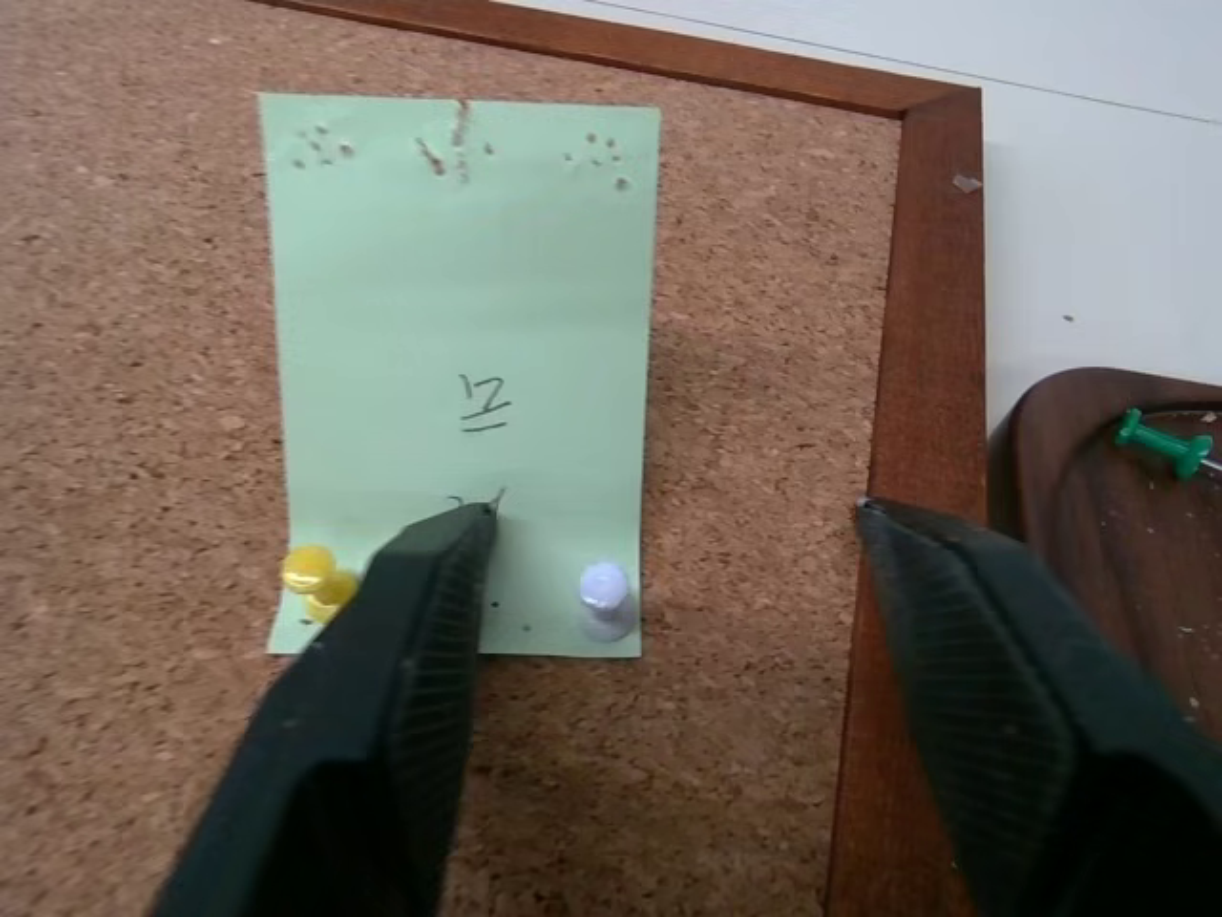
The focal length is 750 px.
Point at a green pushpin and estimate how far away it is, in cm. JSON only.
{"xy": [1163, 440], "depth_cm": 12.6}
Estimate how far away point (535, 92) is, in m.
0.180
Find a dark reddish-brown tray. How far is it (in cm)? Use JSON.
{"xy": [1106, 554], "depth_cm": 11.8}
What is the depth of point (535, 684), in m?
0.100
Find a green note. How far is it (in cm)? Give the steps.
Position in the image: (464, 362)
Edges: (279, 369), (645, 383)
Apparent size = sqrt((645 - 279)**2 + (383 - 369)**2) = 366 px
Actual size ~ 5.0 cm
Distance from the camera = focal length * actual size / apparent size = 750 * 5.0 / 366 = 10.2 cm
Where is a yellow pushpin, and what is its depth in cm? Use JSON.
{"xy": [306, 572], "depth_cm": 9.4}
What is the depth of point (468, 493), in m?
0.108
